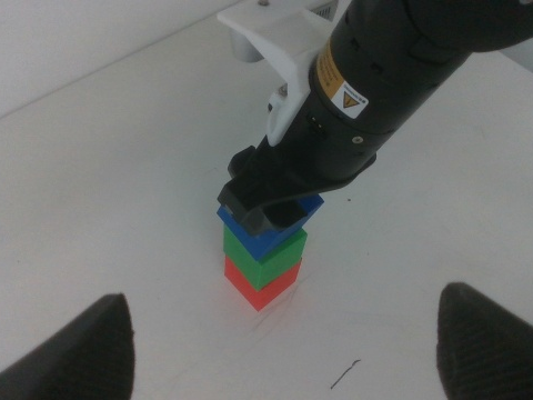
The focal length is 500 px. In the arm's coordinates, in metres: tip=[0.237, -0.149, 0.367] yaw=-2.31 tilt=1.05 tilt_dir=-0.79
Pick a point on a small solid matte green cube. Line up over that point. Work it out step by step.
Small solid matte green cube: pixel (261, 271)
Going straight down, the gripper lands: below the picture
Error right in the picture ≈ 0.001 m
Error up in the picture ≈ 0.149 m
Picture right, in the arm's axes = (cos(yaw), sin(yaw)) = (cos(-2.31), sin(-2.31)) = (-0.674, -0.739)
Picture up, in the arm's axes = (-sin(yaw), cos(yaw)) = (0.739, -0.674)
Move = error right × picture right + error up × picture up = 0.001 × (-0.674, -0.739) + 0.149 × (0.739, -0.674) = (0.109, -0.101) m
Goal = tip + move = (0.237, -0.149) + (0.109, -0.101) = (0.346, -0.250) m
Distance to move = √(0.109² + (-0.101)²) = 0.149 m
Already lined up (within 0.02 m)? 0.149 ≥ 0.02, so no
